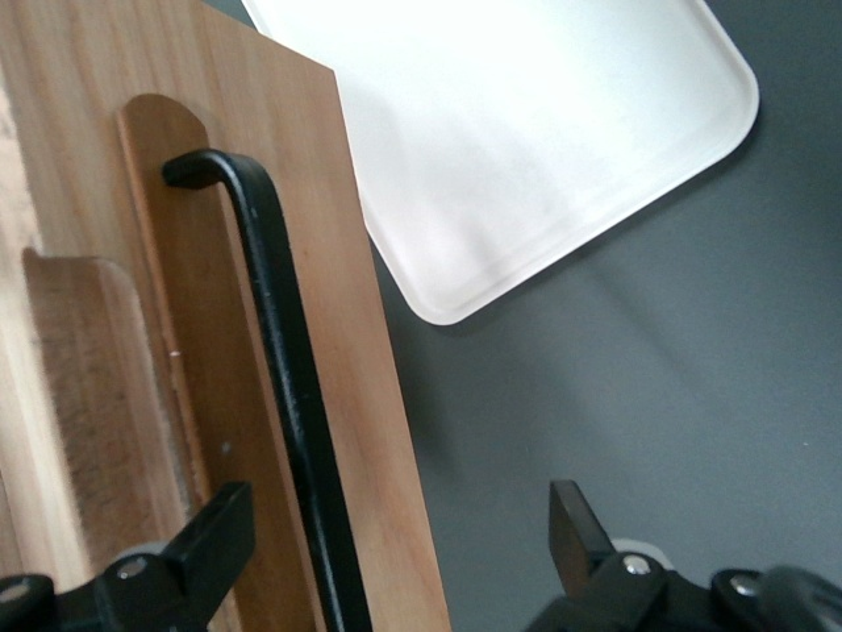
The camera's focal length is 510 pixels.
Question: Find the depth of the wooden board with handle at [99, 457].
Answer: ~129 mm

